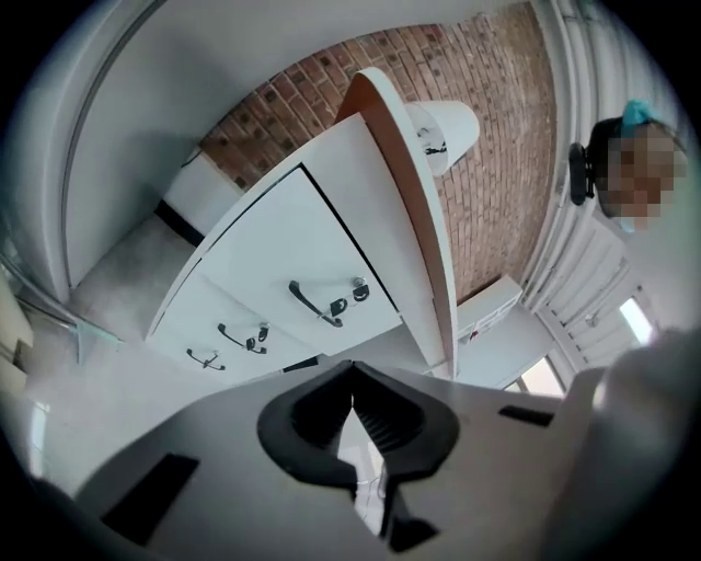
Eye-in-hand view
- What distance separates the point at (493, 317) from the camera, in mm?
- Approximately 1560 millimetres
- Estimate the real-world distance between the point at (493, 317) and the point at (230, 347). I need it in mm.
- Approximately 2331 millimetres
- I need to know if the point at (494, 315) is closer than 700 millimetres to the camera.
- No
- Estimate depth: the point at (325, 201). I need it in mm.
- Approximately 184 millimetres
- Say the depth of the point at (245, 368). I need it in mm.
- Approximately 377 millimetres
- Can you tell how far the point at (443, 317) is from the camera, in mm?
- Approximately 330 millimetres
- What's the depth to the point at (230, 347), in mm?
- Approximately 303 millimetres
- What's the camera's distance to the point at (217, 350), in mm?
- Approximately 303 millimetres
